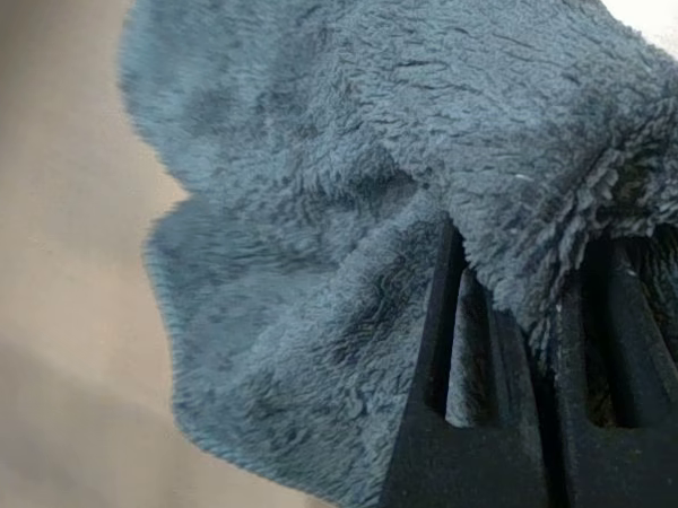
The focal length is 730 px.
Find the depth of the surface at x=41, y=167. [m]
0.243
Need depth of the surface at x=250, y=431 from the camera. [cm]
15.0
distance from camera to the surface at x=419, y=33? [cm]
12.5
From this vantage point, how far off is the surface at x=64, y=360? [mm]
244
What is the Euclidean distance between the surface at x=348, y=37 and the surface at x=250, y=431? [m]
0.078
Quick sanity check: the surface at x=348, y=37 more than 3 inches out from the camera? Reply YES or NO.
YES
